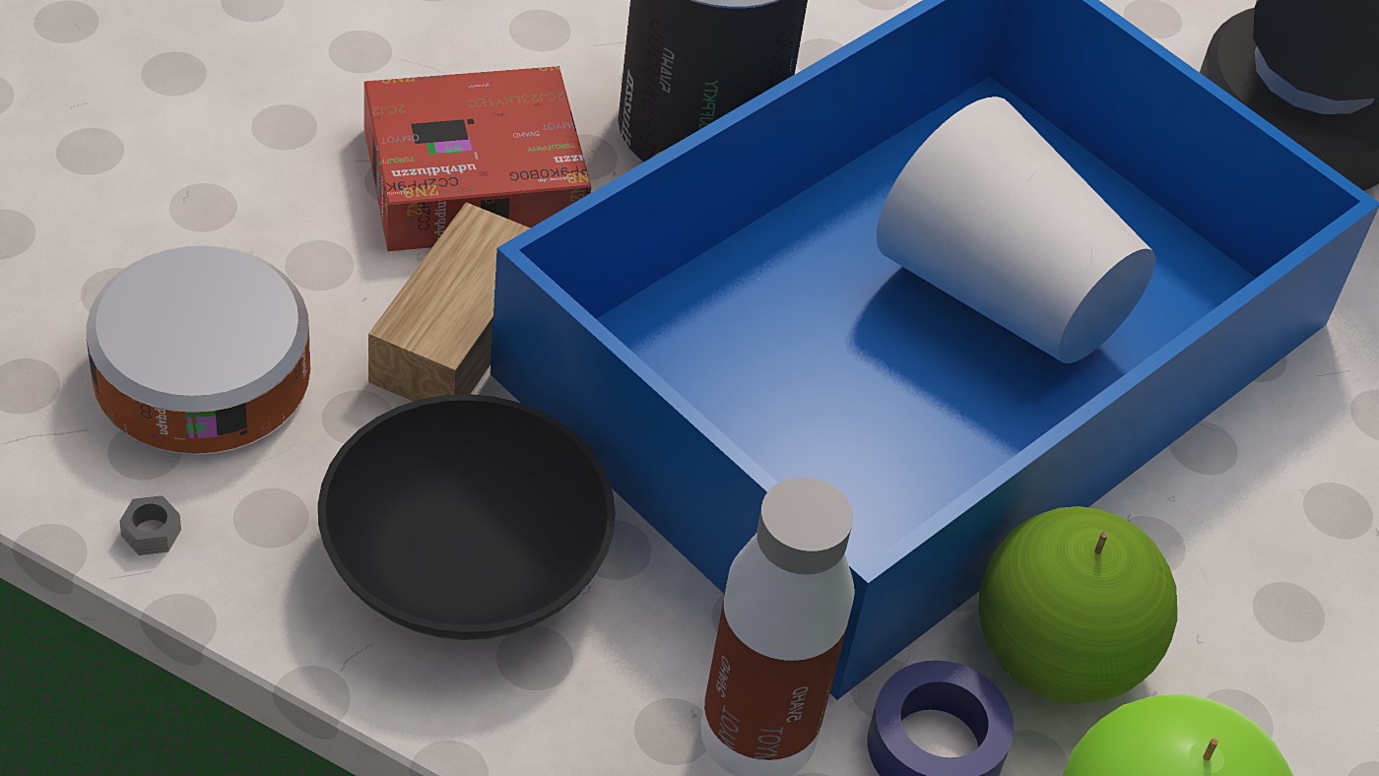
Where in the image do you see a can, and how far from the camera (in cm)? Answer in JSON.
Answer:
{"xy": [199, 350], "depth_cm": 93.9}

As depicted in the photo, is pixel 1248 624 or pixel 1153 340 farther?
pixel 1153 340

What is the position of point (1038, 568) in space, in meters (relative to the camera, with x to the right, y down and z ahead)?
(0.125, 0.065, 0.878)

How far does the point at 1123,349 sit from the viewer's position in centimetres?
103.0

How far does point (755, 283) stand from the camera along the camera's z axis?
40.68 inches

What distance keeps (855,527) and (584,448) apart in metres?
0.11

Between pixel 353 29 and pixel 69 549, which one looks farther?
pixel 353 29

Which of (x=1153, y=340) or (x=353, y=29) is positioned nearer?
(x=1153, y=340)

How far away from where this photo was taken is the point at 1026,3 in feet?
3.57

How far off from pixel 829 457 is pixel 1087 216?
0.461 ft

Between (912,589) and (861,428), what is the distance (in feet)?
0.38

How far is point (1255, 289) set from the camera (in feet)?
3.15

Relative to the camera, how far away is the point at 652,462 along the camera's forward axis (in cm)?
92.4

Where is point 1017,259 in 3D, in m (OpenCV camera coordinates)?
(0.130, -0.051, 0.973)

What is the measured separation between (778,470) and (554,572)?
10.5cm

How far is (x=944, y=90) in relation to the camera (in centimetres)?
110.6

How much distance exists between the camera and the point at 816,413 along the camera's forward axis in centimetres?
99.1

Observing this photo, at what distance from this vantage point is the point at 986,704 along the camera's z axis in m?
0.89
